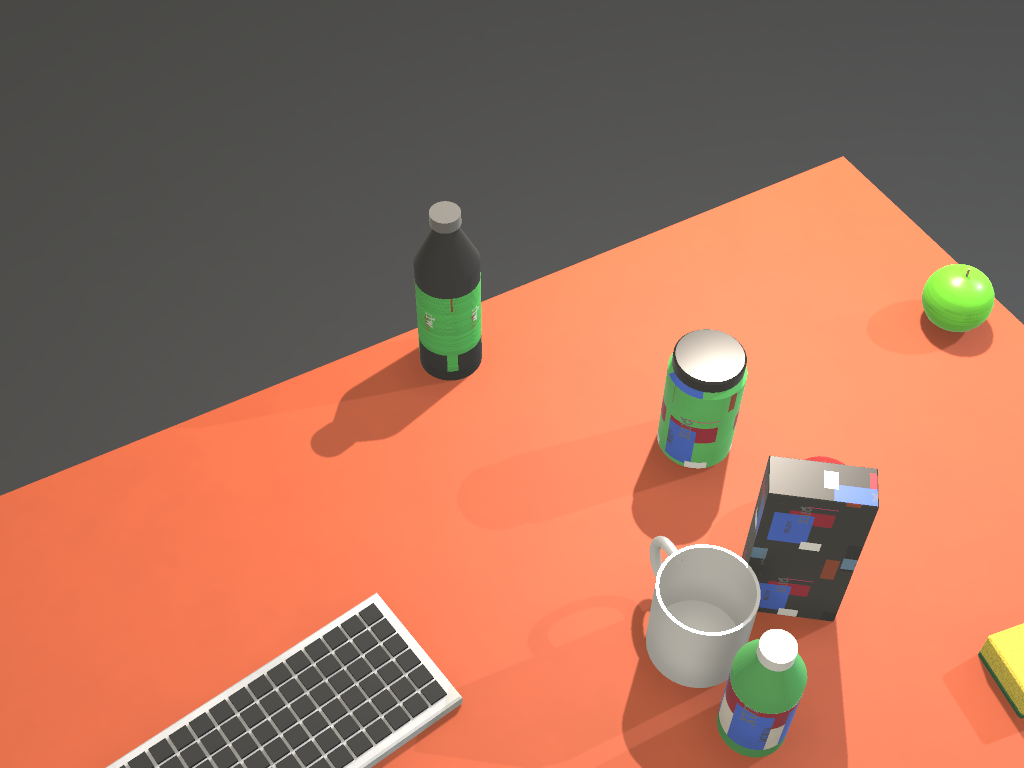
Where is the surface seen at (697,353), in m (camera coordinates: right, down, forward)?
(0.171, -0.028, 1.219)

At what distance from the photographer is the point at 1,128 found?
2642mm

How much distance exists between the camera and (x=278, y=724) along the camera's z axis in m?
1.109

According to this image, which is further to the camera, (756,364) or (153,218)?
(153,218)

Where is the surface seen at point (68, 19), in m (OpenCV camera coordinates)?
(-0.964, -0.792, 2.872)

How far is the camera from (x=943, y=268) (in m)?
1.396

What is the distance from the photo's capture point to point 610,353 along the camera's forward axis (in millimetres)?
1393

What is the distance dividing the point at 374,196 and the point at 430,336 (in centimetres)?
125.7

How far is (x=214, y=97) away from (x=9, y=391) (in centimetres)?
81.0

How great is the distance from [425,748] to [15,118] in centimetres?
199.1

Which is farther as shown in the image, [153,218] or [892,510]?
[153,218]

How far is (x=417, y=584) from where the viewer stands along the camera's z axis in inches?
47.82

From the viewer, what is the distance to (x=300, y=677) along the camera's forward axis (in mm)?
1136

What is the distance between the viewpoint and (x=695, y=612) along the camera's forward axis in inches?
47.01

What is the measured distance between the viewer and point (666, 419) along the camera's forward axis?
1.268 metres

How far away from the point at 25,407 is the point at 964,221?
1725 mm

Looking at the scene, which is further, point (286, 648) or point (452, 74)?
point (452, 74)
